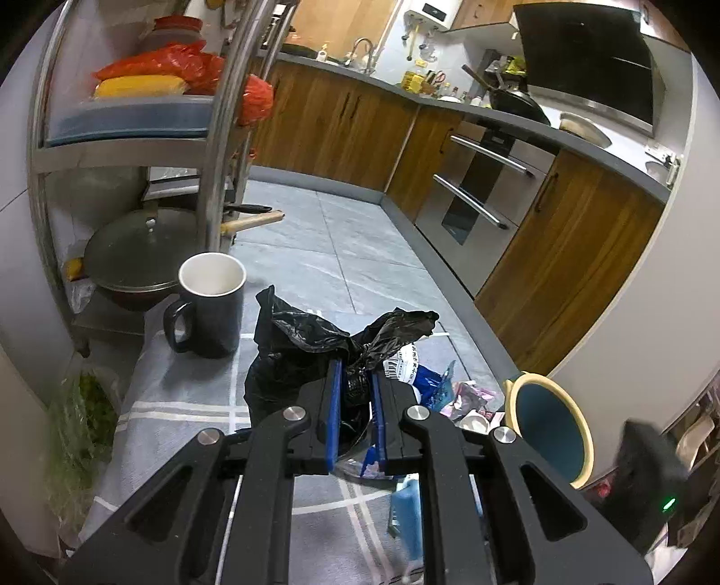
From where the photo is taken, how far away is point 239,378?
0.315 metres

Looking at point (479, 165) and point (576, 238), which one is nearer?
point (576, 238)

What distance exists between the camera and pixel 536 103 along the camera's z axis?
90.4cm

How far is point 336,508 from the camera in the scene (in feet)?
0.745

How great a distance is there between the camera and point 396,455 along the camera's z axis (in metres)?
0.062

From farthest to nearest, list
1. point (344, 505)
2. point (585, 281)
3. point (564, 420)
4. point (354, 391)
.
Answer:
point (585, 281), point (564, 420), point (344, 505), point (354, 391)

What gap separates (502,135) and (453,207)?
39.3 centimetres

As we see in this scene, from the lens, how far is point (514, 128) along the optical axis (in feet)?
2.527

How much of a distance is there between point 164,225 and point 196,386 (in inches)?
16.56

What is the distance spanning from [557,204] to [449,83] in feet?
5.120

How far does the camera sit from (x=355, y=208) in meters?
1.613

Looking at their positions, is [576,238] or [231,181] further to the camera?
[231,181]

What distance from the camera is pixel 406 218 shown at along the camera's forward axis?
1.481 meters

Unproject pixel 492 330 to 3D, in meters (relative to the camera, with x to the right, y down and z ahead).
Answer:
(0.462, 0.122, 0.860)

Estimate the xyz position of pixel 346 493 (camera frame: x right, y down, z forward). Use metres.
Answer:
(-0.011, 0.215, 0.244)

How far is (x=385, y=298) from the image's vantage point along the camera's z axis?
3.218ft

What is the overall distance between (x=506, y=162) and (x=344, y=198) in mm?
1107
